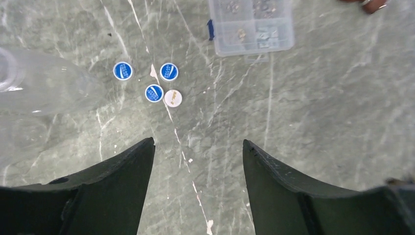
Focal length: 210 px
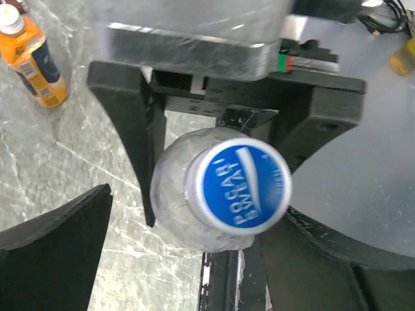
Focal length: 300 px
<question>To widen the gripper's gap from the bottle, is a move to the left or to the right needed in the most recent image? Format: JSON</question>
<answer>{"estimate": "right"}</answer>
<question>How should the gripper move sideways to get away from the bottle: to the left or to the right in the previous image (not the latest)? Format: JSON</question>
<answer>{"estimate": "right"}</answer>
